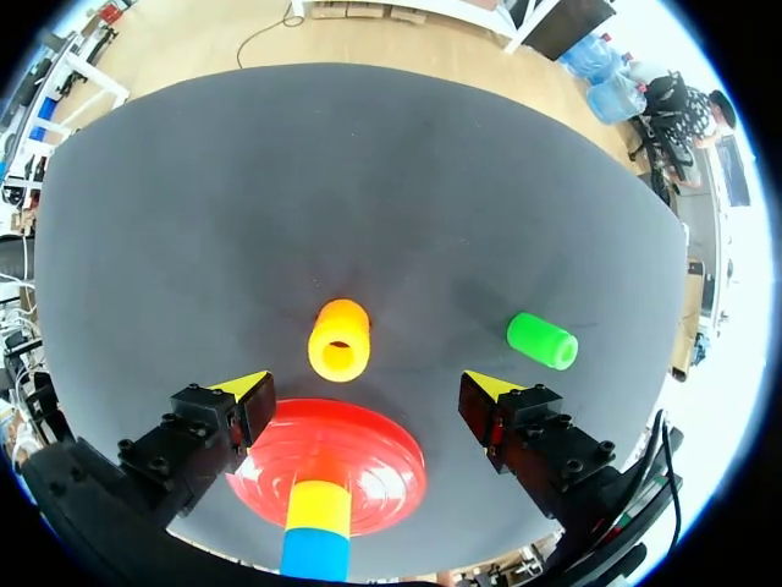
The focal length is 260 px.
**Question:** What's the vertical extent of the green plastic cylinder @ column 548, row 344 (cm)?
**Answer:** 5.3

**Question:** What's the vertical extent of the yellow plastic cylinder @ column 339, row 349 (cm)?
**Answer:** 5.3

